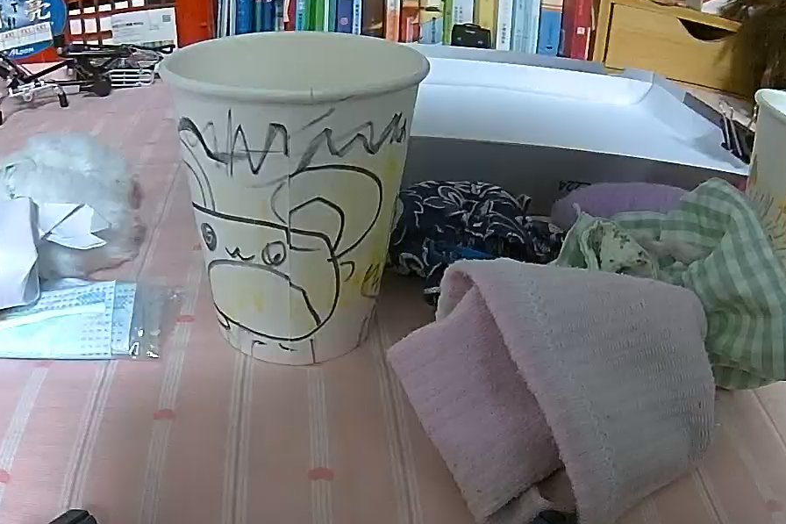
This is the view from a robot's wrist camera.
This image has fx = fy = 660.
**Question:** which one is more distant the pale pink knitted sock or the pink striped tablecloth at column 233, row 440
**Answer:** pink striped tablecloth

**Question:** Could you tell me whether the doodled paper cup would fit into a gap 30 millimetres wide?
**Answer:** No

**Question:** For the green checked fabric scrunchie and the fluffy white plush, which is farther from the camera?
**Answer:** fluffy white plush

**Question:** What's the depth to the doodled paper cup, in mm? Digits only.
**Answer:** 164

